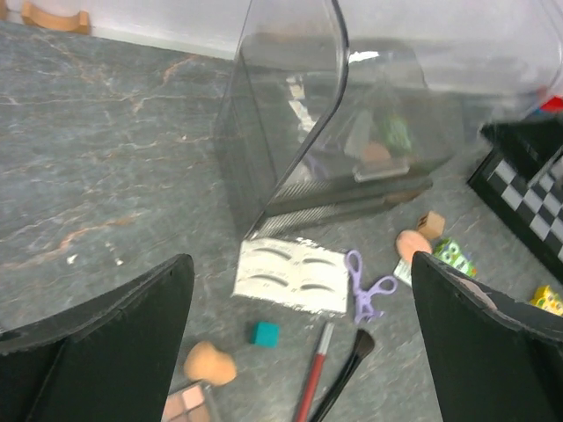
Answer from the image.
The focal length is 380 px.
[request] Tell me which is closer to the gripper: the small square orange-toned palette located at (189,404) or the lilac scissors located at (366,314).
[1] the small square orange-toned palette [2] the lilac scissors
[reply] [1] the small square orange-toned palette
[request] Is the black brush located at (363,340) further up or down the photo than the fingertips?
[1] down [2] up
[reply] [1] down
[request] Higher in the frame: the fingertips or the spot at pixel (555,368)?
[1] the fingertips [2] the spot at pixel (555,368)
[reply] [1] the fingertips
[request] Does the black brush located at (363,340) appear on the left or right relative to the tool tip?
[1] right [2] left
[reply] [1] right
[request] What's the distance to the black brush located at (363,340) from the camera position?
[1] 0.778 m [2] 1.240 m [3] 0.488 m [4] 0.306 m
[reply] [3] 0.488 m
